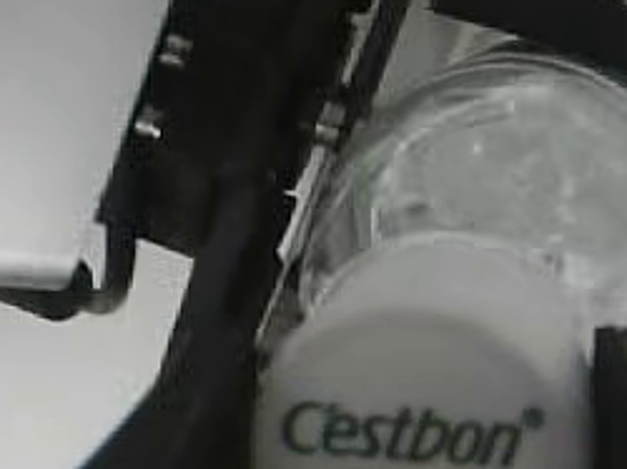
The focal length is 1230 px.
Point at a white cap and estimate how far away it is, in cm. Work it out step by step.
Location: (425, 407)
Endpoints: (254, 432), (590, 432)
Apparent size = 590 - 254 = 336 px
Real size ≈ 2.9 cm
Distance = focal length · real size / apparent size = 1230 · 2.9 / 336 = 10.6 cm
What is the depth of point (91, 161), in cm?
14.3
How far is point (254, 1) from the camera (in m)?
0.186
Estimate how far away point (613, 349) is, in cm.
11.1
